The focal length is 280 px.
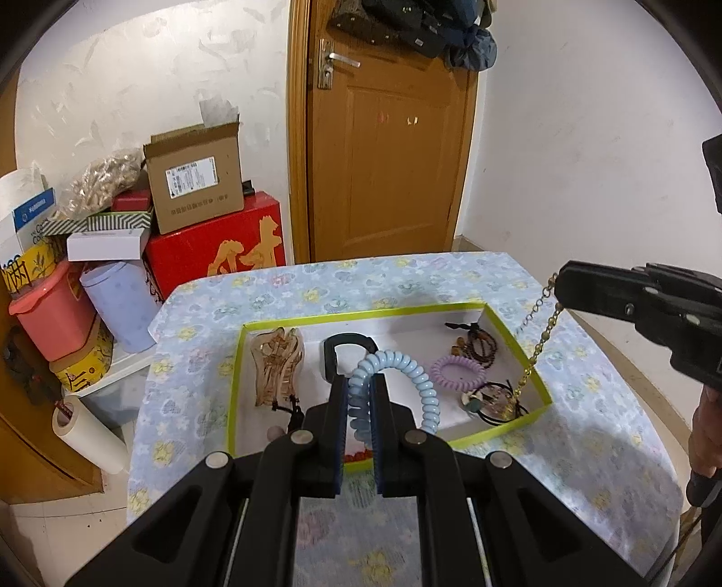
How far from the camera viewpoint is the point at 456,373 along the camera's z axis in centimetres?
26.4

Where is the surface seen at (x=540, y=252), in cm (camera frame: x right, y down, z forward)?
(87.3, -27.6, 108.8)

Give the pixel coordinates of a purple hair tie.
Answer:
(456, 368)

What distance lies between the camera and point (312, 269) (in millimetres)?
404

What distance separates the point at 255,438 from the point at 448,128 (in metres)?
1.331

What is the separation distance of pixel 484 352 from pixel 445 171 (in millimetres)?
1163

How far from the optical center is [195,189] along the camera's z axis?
1.843 feet

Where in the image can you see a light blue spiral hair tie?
(415, 379)

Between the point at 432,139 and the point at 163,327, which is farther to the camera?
the point at 432,139

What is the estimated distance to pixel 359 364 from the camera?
0.133 metres

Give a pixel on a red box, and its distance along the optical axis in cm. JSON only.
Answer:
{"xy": [216, 252], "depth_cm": 68.0}

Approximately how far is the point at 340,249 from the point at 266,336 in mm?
896

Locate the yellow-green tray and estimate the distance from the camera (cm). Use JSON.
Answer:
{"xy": [505, 428], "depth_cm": 19.6}

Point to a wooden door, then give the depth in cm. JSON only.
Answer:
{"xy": [387, 149], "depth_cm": 93.1}

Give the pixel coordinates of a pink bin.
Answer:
(49, 311)

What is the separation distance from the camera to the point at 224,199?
626 millimetres

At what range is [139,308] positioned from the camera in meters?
0.536

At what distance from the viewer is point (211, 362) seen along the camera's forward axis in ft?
0.867

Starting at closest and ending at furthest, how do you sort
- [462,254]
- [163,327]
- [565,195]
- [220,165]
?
[163,327], [462,254], [220,165], [565,195]

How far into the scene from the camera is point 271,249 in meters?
0.787

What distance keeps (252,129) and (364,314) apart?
0.750 m

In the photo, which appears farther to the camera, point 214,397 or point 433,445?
point 214,397

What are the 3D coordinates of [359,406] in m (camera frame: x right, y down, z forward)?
(0.001, 0.044, 0.121)
